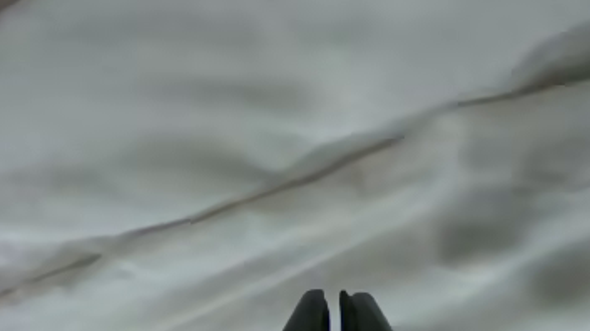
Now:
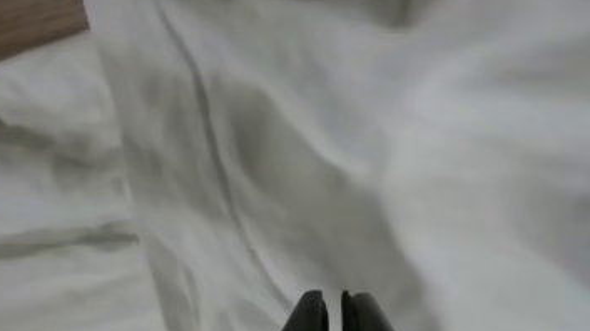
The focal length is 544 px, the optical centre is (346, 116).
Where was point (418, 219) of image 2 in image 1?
[161, 284]
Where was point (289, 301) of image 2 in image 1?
out of view
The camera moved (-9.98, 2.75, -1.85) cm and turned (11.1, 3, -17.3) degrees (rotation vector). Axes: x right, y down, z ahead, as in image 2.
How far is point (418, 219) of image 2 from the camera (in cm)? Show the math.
In image 1: (161, 284)
Lens distortion: small
Corrected for the turn = (161, 284) rotated by (-11.1, -3, 17.3) degrees = (51, 336)
Parallax in x = 51 − 418 = -367 px
Pixels from centre = 51 − 346 = -295 px
Depth = (focal length × move right − pixels from centre × move ahead) ÷ parallax = (544 × (-9.98) − (-295) × (-1.85)) ÷ (-367) = (-5429.12 − 545.75) ÷ (-367) = -5974.87 ÷ (-367) = 16.3 cm
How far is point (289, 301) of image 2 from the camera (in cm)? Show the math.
In image 1: out of view, so can't triangulate
Depth ≈ 17.8 cm
